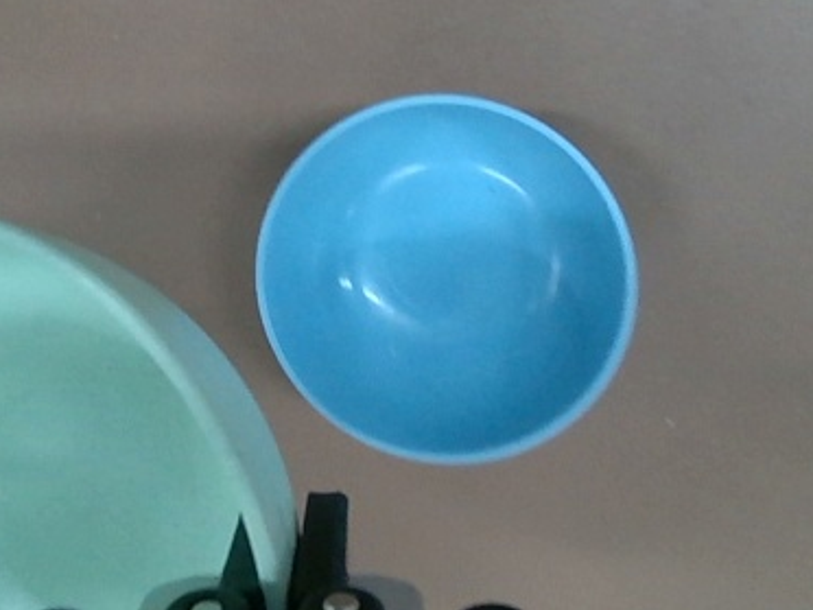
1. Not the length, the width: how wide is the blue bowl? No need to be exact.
13 centimeters
